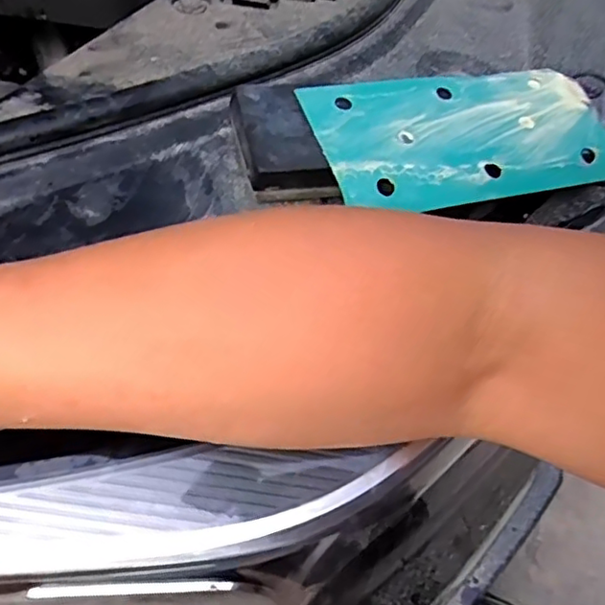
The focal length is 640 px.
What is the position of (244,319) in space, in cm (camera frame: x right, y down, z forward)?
(-1.9, 0.6, 21.4)

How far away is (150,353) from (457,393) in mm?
111

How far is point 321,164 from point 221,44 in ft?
0.454

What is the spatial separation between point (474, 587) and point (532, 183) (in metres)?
0.533

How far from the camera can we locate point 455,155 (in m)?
0.346

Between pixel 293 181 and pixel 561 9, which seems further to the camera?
pixel 561 9

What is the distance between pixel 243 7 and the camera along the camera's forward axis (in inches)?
17.18

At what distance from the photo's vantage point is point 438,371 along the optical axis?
22.7 centimetres

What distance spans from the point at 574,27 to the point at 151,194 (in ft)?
1.144

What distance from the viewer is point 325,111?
0.347 m

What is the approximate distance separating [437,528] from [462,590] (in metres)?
0.193

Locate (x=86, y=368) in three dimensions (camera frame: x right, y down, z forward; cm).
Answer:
(-7.3, 2.2, 21.6)

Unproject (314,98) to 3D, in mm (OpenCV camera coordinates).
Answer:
(6, -113, 350)

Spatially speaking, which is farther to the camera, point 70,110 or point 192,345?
point 70,110

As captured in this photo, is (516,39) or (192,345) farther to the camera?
(516,39)

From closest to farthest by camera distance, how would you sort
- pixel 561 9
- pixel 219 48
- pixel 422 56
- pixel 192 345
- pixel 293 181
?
pixel 192 345
pixel 293 181
pixel 219 48
pixel 422 56
pixel 561 9

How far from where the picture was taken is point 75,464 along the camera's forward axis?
0.256 m

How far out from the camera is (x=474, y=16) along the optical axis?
19.16 inches

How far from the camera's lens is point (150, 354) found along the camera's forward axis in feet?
0.704

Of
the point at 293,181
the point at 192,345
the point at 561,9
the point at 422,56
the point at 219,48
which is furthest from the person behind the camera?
the point at 561,9

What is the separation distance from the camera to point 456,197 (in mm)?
337

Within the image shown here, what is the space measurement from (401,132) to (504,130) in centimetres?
6.5

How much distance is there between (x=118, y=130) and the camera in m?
0.342
